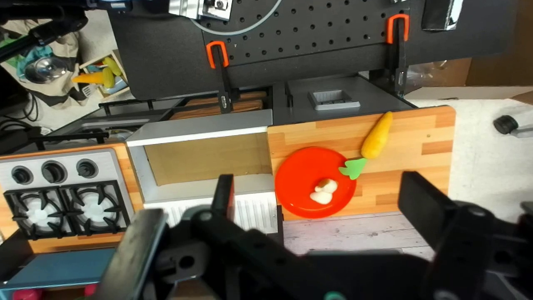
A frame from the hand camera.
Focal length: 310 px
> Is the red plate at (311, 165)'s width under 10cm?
nope
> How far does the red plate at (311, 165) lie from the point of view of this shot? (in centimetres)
69.4cm
